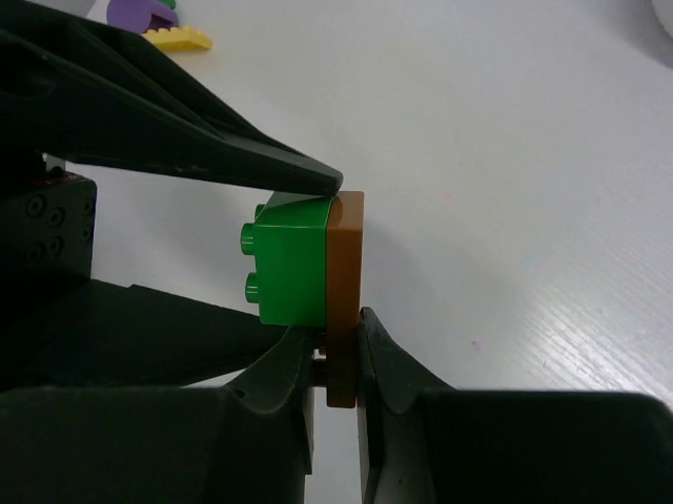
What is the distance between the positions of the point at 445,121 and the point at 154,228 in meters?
0.291

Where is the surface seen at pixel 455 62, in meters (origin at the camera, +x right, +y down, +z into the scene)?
(0.088, -0.149, 0.318)

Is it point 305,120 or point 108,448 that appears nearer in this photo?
point 108,448

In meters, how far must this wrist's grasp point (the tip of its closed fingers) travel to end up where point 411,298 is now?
0.164

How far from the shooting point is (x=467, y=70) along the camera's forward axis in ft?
1.030

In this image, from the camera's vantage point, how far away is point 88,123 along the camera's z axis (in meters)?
0.083

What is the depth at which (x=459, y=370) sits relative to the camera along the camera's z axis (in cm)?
28.4

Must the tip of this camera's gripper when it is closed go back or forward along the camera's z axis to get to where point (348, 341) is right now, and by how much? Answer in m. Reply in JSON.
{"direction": "back", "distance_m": 0.024}

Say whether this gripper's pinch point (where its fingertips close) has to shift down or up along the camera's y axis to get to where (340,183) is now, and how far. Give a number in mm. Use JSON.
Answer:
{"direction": "up", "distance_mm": 46}

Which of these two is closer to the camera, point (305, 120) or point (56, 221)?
point (56, 221)

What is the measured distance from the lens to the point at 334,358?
0.127 meters

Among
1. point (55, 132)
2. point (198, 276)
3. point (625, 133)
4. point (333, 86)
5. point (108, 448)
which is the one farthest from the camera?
point (198, 276)

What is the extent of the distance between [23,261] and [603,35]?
353 millimetres

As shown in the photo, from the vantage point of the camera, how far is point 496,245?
28.7cm

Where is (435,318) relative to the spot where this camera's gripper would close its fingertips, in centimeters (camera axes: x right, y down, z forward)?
(6.9, 2.2, 14.6)

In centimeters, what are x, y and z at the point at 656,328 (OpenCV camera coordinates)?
(18.9, 4.4, 24.6)

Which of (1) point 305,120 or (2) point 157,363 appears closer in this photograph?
(2) point 157,363

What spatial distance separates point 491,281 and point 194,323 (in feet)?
0.704

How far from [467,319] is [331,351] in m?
0.185

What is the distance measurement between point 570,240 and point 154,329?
255 mm

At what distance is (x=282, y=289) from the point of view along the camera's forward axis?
0.121 m

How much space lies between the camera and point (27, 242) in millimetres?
121

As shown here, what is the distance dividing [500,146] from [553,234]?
0.241 ft

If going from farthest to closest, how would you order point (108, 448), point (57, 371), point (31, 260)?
point (31, 260) → point (57, 371) → point (108, 448)

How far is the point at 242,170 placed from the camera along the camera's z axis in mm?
105

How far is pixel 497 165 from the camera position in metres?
0.295

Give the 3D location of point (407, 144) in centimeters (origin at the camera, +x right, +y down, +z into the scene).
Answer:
(5.1, -8.6, 32.3)
